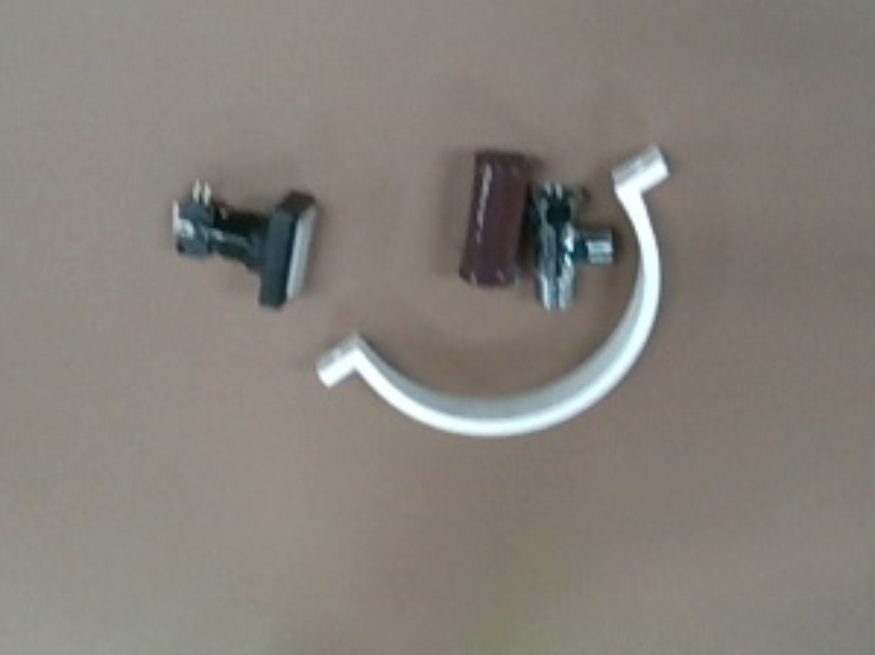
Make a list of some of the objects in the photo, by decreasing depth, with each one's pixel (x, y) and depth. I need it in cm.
1. white curved plastic handle: [472, 416], 58.3 cm
2. dark brown block: [501, 179], 52.2 cm

